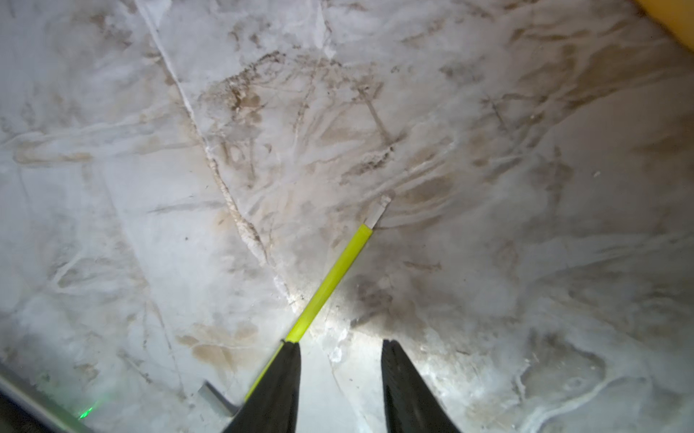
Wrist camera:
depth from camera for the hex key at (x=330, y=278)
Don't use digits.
fourteen centimetres

